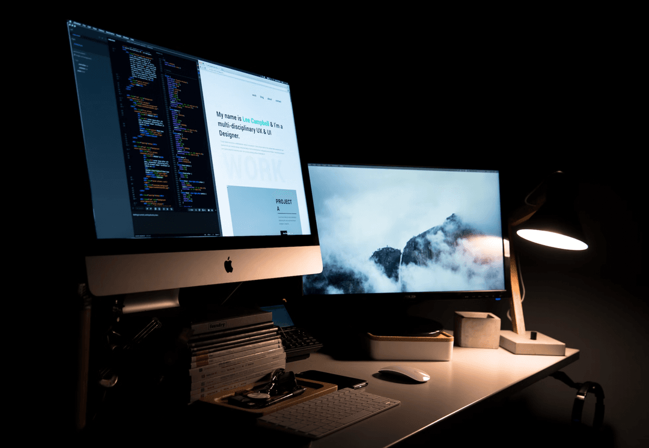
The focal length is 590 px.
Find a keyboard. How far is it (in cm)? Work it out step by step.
Location: (327, 412)
Edges: (258, 424), (398, 400)
Apparent size = sqrt((398 - 258)**2 + (424 - 400)**2) = 142 px
Physical size ~ 23.4 cm
Depth = focal length * physical size / apparent size = 590 * 23.4 / 142 = 97.2 cm
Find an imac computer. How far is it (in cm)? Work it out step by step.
Location: (186, 170)
Edges: (71, 21), (264, 277)
Apparent size = sqrt((264 - 71)**2 + (277 - 21)**2) = 321 px
Physical size ~ 61.2 cm
Depth = focal length * physical size / apparent size = 590 * 61.2 / 321 = 112.5 cm
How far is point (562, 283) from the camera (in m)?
1.89
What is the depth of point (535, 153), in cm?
195.4
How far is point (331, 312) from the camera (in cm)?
178.5
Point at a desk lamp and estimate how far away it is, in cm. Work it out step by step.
Location: (544, 230)
Edges: (522, 354), (557, 171)
Apparent size = sqrt((557 - 522)**2 + (354 - 171)**2) = 186 px
Physical size ~ 49.0 cm
Depth = focal length * physical size / apparent size = 590 * 49.0 / 186 = 155.4 cm
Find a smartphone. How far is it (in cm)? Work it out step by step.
Location: (332, 379)
Edges: (295, 373), (366, 384)
Apparent size = sqrt((366 - 295)**2 + (384 - 373)**2) = 72 px
Physical size ~ 14.3 cm
Depth = focal length * physical size / apparent size = 590 * 14.3 / 72 = 117.2 cm
